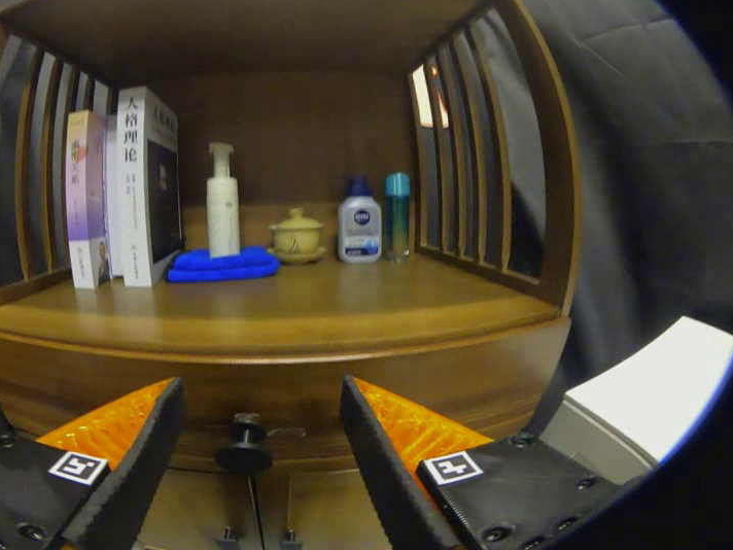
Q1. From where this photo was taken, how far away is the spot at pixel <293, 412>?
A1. about 217mm

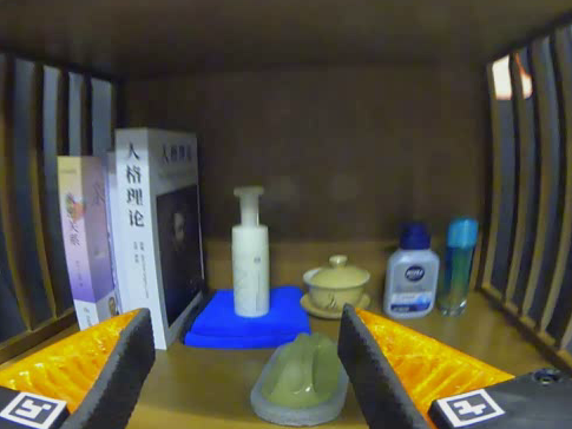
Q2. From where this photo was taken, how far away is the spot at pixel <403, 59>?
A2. about 441mm

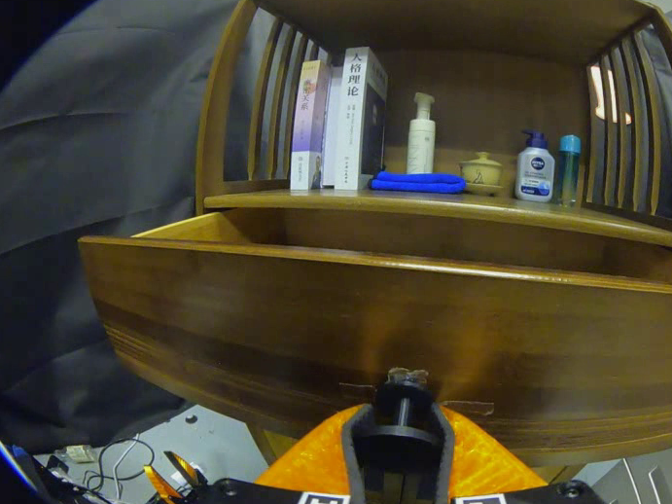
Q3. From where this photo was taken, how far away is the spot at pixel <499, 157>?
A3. about 524mm

